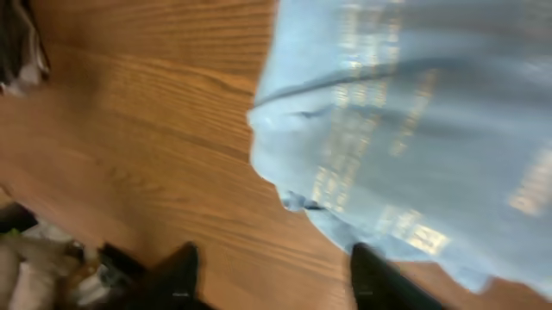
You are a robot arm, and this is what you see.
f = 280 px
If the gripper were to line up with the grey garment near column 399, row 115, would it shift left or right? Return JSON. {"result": "right"}
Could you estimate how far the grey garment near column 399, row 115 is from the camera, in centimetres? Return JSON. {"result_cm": 19.2}
